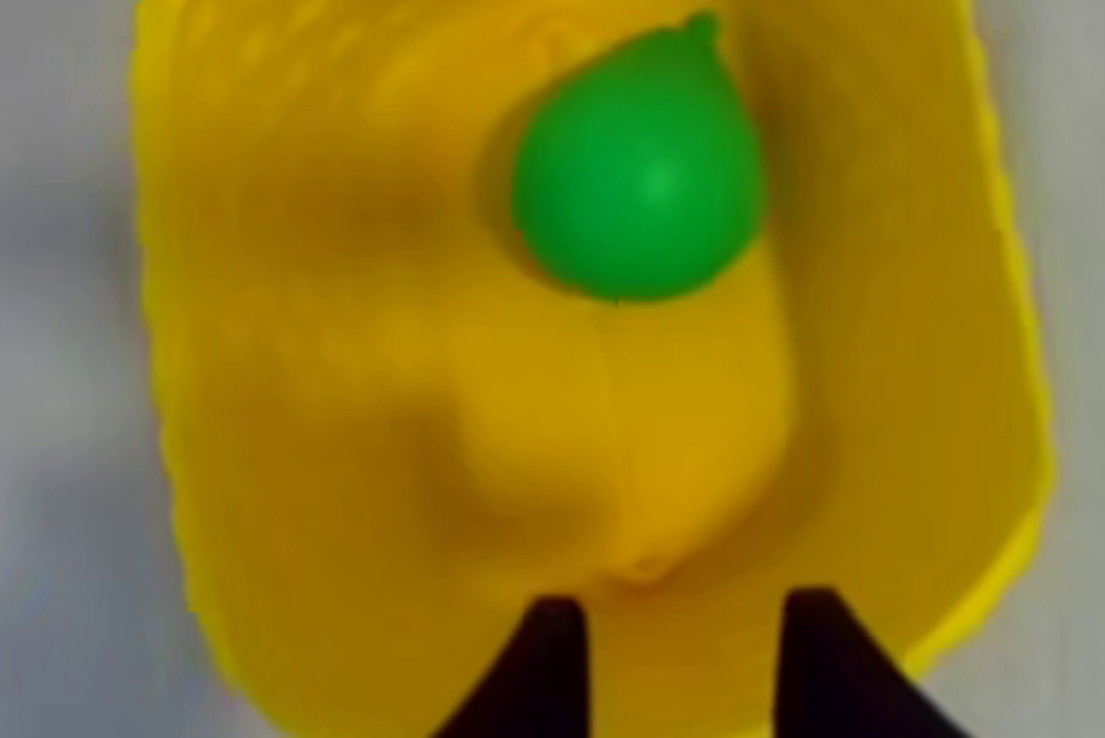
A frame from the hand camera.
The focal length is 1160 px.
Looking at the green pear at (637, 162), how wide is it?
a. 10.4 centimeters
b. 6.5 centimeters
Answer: b. 6.5 centimeters
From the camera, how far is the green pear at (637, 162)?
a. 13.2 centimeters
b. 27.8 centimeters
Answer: b. 27.8 centimeters
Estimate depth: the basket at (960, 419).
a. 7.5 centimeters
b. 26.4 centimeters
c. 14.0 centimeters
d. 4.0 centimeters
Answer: b. 26.4 centimeters
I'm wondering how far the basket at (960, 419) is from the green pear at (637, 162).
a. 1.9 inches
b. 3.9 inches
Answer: b. 3.9 inches
